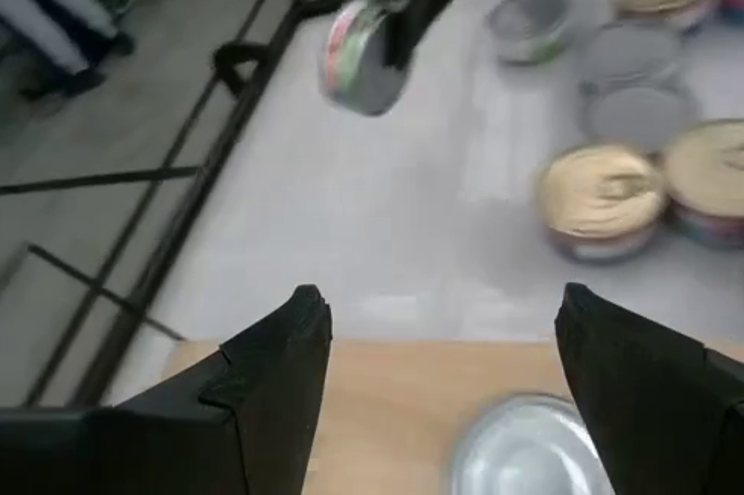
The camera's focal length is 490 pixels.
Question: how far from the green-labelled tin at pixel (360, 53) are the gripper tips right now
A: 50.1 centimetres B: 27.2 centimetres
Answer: B

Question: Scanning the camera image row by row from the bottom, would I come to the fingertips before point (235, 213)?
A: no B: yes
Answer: B

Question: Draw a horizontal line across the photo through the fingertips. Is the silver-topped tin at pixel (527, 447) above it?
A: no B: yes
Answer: A

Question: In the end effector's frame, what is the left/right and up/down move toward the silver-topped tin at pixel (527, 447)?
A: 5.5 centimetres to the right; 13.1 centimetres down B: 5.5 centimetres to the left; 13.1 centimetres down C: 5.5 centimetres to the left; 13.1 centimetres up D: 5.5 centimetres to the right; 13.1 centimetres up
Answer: A

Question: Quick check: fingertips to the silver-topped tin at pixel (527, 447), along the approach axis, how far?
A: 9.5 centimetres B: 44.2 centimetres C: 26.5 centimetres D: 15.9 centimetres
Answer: A

